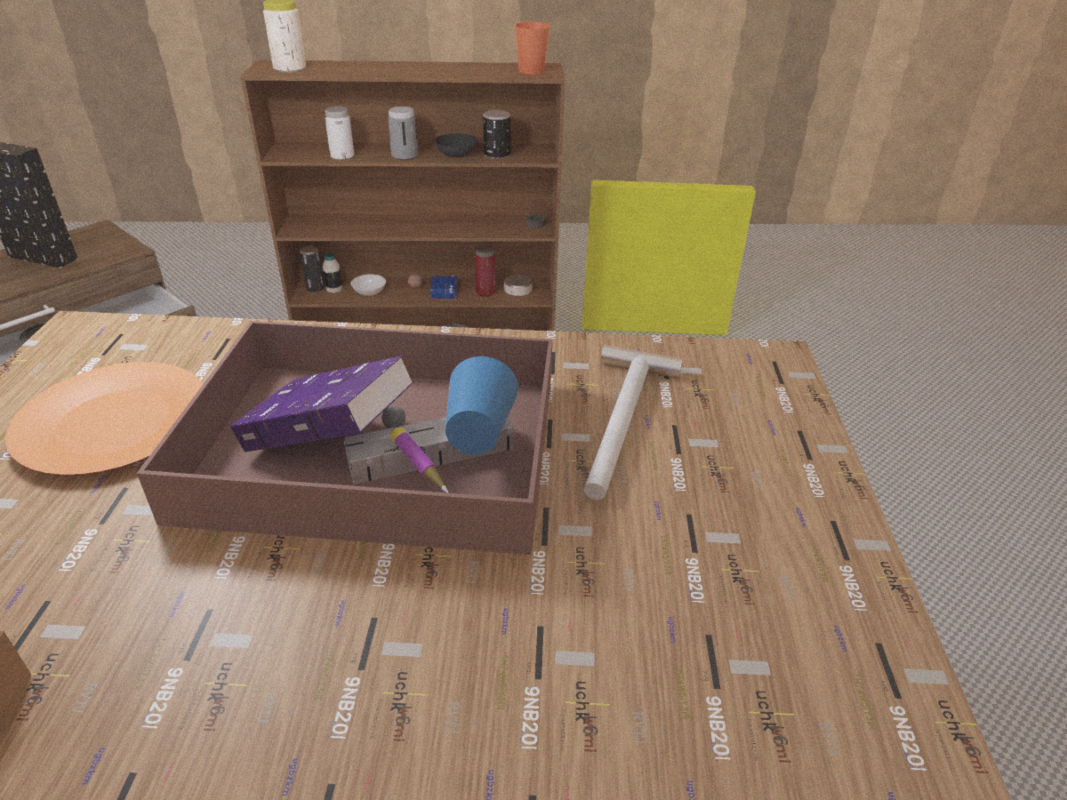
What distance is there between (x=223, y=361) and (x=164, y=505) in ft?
0.684

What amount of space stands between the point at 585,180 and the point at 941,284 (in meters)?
1.451

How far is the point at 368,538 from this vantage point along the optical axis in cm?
79.5

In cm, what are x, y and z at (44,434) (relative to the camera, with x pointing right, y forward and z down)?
(-58.8, 91.6, 4.1)

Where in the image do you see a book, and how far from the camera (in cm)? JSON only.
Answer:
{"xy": [324, 405], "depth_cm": 81.5}

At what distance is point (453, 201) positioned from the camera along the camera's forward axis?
2.253 meters

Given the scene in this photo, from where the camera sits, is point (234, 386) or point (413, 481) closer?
point (413, 481)

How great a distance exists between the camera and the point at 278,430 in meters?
0.848

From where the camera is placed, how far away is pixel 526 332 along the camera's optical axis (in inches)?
44.77

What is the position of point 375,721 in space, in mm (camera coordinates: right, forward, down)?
(-132, 639, 269)

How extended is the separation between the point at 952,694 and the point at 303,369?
83.3 centimetres

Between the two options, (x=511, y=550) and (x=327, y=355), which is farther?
(x=327, y=355)

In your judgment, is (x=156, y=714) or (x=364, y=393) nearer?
(x=156, y=714)

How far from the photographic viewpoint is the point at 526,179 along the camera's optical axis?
2221mm

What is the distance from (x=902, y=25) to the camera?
287.5 centimetres

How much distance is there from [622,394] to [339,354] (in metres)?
0.381

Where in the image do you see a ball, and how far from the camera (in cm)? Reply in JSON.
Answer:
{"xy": [393, 417], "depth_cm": 92.5}

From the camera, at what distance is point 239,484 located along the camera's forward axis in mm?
763

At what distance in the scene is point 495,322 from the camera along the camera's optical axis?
2.507m
